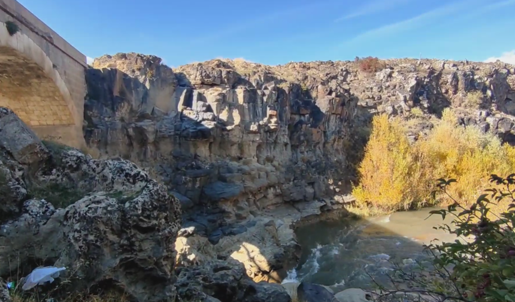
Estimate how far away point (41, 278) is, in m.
2.721
